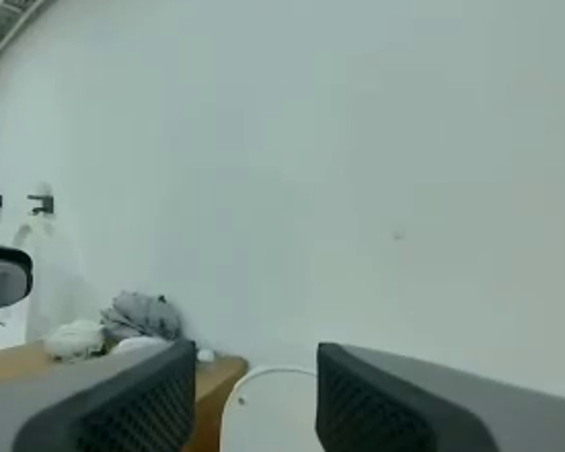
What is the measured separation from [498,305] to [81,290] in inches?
63.27

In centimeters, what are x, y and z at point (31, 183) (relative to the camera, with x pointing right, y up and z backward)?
(-158.7, 23.1, -159.8)

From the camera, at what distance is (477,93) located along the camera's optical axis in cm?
57.8

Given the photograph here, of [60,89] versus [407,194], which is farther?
[60,89]

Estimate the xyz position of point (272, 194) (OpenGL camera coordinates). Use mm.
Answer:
(-27, 84, -819)

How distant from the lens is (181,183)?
38.14 inches

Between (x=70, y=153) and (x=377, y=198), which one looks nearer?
(x=377, y=198)

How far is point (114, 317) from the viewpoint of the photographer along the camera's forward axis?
914 mm

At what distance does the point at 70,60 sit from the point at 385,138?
5.570ft

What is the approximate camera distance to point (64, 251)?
139.0 cm

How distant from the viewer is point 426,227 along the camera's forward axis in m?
0.655

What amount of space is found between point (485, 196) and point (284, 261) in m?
0.498

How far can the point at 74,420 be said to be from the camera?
0.051 meters

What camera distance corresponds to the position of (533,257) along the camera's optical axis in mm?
559

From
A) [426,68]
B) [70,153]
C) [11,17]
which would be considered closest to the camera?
[426,68]

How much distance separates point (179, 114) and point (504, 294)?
103.4 cm

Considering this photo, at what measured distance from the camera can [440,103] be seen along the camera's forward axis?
0.616 meters

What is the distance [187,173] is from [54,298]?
1.258 meters

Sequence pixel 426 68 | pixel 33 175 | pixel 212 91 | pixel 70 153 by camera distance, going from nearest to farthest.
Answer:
pixel 426 68
pixel 212 91
pixel 70 153
pixel 33 175

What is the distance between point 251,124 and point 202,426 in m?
0.818

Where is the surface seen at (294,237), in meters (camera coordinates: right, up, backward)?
(0.032, -0.030, -0.799)

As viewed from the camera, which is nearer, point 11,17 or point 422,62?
point 422,62

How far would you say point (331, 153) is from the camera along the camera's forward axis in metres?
0.738
